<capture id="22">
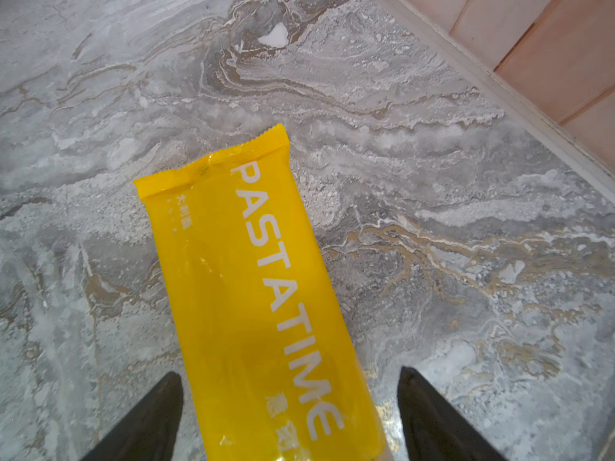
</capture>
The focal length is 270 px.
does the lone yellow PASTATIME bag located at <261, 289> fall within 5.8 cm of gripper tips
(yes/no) yes
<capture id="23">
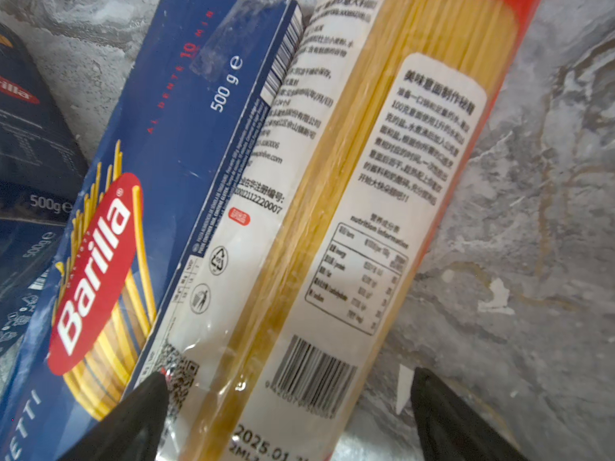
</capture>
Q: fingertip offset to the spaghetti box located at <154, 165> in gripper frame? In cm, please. left: 5.2 cm, up: 6.2 cm, forward: 4.7 cm
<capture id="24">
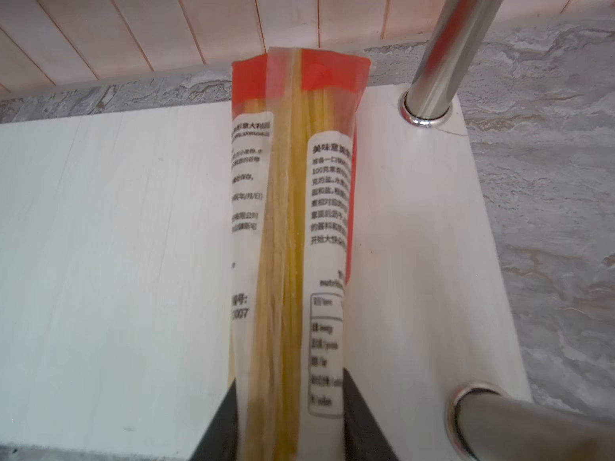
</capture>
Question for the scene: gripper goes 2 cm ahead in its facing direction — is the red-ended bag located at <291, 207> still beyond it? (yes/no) yes
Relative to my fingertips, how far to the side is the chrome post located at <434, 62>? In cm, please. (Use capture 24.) right: 7.7 cm
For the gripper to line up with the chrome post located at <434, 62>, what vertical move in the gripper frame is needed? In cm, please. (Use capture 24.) up: 9.9 cm
